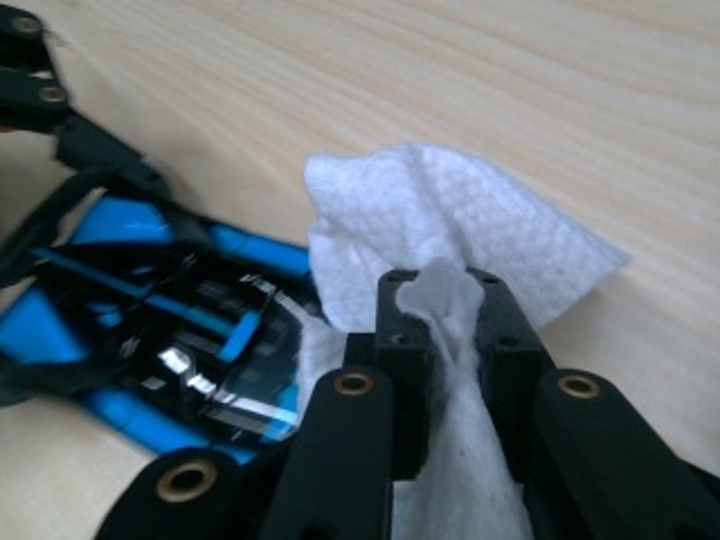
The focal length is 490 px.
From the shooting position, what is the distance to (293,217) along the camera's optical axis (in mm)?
173

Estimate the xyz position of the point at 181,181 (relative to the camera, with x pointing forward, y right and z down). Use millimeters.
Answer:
(194, -69, -35)

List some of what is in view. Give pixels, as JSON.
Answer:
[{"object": "white wipe", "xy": [453, 241]}]

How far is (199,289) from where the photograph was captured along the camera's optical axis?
128mm

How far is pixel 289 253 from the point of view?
128 millimetres

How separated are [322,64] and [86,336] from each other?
0.15 metres

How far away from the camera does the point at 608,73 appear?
0.18 meters

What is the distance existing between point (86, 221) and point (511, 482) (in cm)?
13.9

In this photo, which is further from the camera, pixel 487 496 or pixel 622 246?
pixel 622 246

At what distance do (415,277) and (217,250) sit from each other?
70 millimetres

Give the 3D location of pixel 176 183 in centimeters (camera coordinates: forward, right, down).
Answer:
(19.4, -7.1, -3.4)

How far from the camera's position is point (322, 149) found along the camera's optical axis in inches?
7.36

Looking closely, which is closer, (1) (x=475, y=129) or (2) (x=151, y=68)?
(1) (x=475, y=129)

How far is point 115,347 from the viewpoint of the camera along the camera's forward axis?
12.5 cm

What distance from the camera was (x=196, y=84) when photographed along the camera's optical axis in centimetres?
22.5

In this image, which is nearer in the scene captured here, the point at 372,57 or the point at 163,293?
the point at 163,293

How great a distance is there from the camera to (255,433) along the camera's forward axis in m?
0.10

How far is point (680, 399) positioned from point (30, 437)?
0.18 m
